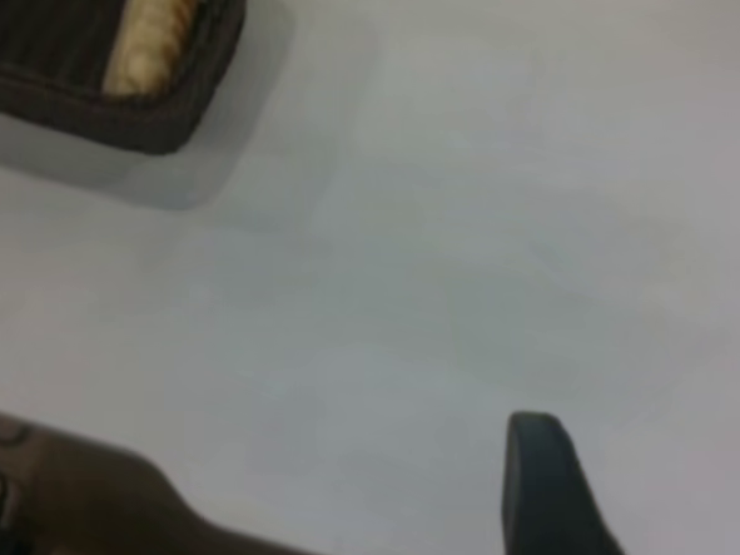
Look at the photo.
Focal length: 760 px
Q1. Could you work out the distance between the bread @ [152, 28] and the basket @ [114, 107]? Measure in centimetres.
A1. Estimated: 7.0 centimetres.

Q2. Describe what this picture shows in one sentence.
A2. A blurry view of a pale, mostly bare surface, with the corner of a dark basket holding a light brown, bread-like item at the top left and dark gripper parts along the bottom edge.

Q3. Report the depth value at the basket @ [114, 107]. Measure in centimetres.
A3. Its depth is about 42.5 centimetres.

Q4. If I'm looking through this camera, how far away is the spot at [11, 138]? Measure in centimetres.
A4. Depth: 51.5 centimetres.

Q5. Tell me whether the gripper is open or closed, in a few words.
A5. It looks open.

Q6. What distance separates the bread @ [152, 28] from the camera? Measure in centimetres.
A6. About 46.5 centimetres from the camera.

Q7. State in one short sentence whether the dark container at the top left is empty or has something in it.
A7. It has a light brown, ridged item in it.

